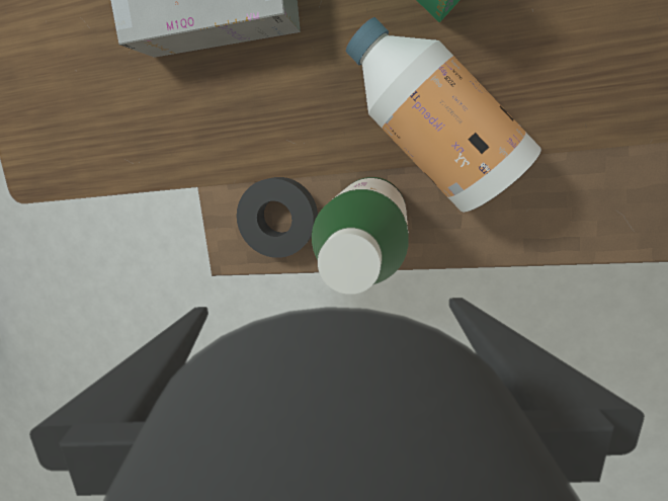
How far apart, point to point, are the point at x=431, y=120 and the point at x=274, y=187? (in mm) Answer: about 141 millimetres
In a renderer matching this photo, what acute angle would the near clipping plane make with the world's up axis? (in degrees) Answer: about 72 degrees
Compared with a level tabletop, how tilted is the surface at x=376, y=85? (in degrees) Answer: about 51 degrees
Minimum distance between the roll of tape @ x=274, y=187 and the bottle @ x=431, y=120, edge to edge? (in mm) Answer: about 84 millimetres
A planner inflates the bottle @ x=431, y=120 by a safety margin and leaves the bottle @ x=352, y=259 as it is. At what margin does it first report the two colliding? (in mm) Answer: about 24 millimetres
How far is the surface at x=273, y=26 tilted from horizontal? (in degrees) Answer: about 90 degrees
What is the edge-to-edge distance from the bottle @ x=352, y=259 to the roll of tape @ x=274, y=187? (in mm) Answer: about 19 millimetres
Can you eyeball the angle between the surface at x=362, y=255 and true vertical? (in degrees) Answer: about 90 degrees
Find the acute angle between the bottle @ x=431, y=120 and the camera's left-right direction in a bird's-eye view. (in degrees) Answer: about 46 degrees
